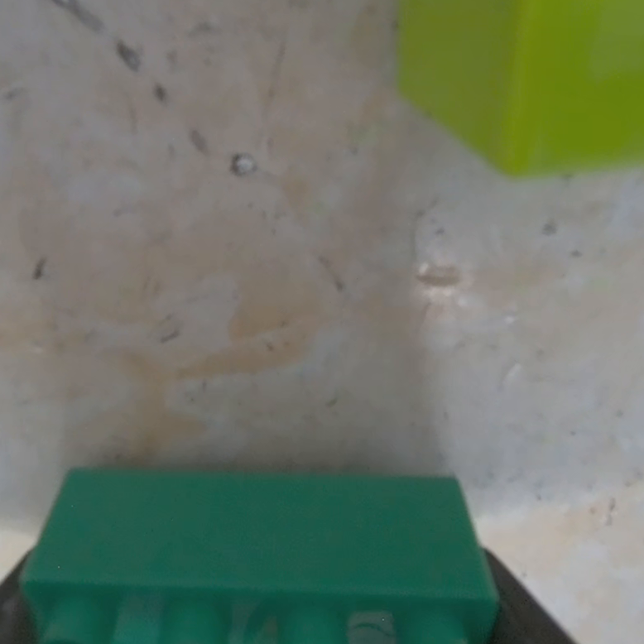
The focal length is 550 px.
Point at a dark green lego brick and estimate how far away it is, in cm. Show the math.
Pixel: (258, 532)
Opposite edges: (23, 593), (497, 593)
Size in the image = 497 - 23 = 474 px
Physical size ~ 6.2 cm
Depth = focal length * physical size / size in the image = 550 * 6.2 / 474 = 7.2 cm
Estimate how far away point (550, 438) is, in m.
0.091
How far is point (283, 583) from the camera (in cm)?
7.2
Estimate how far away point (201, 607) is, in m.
0.072
